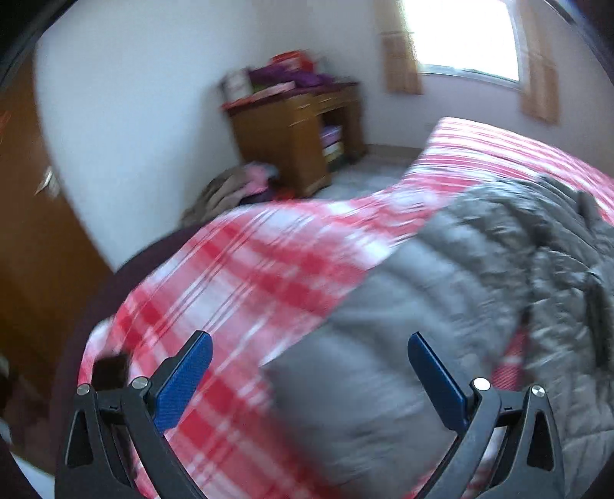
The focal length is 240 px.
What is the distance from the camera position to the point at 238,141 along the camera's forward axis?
157.0 cm

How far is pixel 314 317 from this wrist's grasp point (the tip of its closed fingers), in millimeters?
87

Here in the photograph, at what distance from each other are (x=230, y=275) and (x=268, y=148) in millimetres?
1455

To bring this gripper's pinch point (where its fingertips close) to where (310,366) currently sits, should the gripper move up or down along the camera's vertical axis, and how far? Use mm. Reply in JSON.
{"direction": "down", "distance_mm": 43}

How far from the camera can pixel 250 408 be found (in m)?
0.165

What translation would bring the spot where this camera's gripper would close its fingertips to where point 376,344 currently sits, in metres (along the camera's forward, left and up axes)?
(0.032, -0.050, -0.024)

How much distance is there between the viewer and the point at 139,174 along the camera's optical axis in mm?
1092

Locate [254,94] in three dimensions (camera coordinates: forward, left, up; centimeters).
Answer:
(118.9, 35.0, 108.2)

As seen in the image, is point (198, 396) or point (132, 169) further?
point (132, 169)

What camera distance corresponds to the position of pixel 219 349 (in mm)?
215

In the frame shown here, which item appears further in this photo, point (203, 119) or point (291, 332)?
point (203, 119)

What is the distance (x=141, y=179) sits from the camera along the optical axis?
1.108 meters

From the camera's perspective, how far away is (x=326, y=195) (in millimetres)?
1651

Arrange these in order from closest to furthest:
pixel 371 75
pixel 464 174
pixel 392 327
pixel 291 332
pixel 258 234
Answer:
pixel 392 327, pixel 291 332, pixel 258 234, pixel 464 174, pixel 371 75

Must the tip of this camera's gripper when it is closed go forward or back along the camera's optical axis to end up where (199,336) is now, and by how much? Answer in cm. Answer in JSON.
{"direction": "back", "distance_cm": 3.6}

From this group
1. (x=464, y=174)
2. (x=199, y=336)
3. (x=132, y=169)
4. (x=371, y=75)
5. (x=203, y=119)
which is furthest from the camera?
(x=371, y=75)

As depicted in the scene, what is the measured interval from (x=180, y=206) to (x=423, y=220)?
1.548m

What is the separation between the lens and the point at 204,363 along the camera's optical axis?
0.094 m

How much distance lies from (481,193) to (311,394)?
336 millimetres

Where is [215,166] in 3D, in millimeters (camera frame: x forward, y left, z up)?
(1526, 685, 714)

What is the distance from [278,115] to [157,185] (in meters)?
0.881

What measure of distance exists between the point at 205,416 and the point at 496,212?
39.9 centimetres

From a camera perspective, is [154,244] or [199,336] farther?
[154,244]

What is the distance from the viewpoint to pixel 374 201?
15.16 inches

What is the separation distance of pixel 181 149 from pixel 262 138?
562 mm

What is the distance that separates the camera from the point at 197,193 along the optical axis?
1482 mm

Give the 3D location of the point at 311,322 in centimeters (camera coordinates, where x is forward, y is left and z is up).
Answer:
(21.3, -0.2, -5.3)
